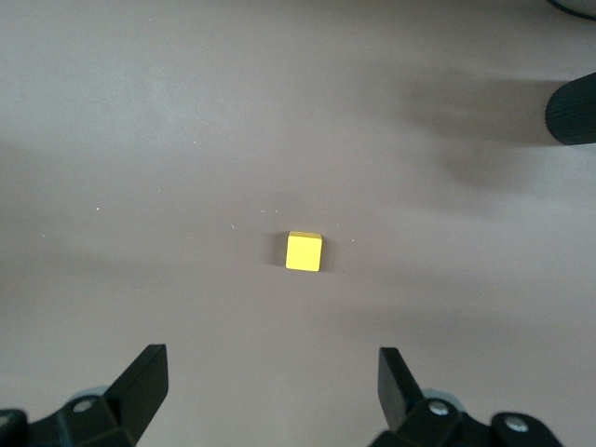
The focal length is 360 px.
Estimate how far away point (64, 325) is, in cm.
60.7
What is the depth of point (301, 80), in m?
0.54
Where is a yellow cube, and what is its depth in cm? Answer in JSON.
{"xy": [304, 246], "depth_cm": 53.4}
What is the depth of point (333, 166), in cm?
55.9
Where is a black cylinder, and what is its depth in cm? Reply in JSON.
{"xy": [572, 104], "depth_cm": 47.8}
